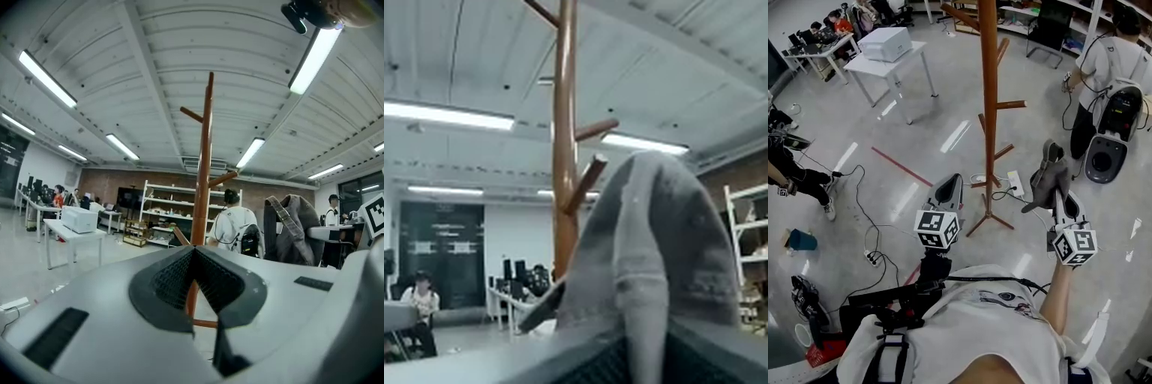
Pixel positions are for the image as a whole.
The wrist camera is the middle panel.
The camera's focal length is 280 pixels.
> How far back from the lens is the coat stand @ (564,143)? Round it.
Roughly 15 in.
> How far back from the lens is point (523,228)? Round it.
Roughly 193 in.
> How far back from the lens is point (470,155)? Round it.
Roughly 161 in.
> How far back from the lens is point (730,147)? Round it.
Roughly 149 in.
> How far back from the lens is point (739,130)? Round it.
Roughly 131 in.
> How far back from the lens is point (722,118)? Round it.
Roughly 121 in.
